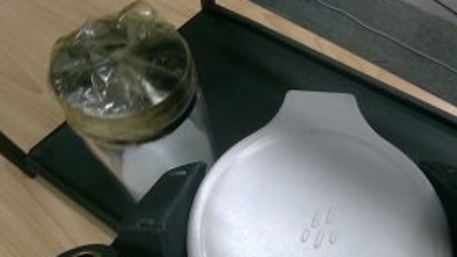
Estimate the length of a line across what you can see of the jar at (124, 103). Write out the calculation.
Physical size ~ 5.3 cm
Edges: (74, 129), (195, 69)
Size in the image = sqrt((195 - 74)**2 + (129 - 69)**2) = 135 px
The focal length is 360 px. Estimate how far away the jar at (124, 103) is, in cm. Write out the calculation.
Depth = focal length * physical size / size in the image = 360 * 5.3 / 135 = 14.1 cm
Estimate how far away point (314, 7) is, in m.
1.334
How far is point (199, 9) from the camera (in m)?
0.338
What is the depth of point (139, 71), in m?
0.135
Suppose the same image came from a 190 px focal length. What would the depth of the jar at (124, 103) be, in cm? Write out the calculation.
Depth = focal length * physical size / size in the image = 190 * 5.3 / 135 = 7.5 cm
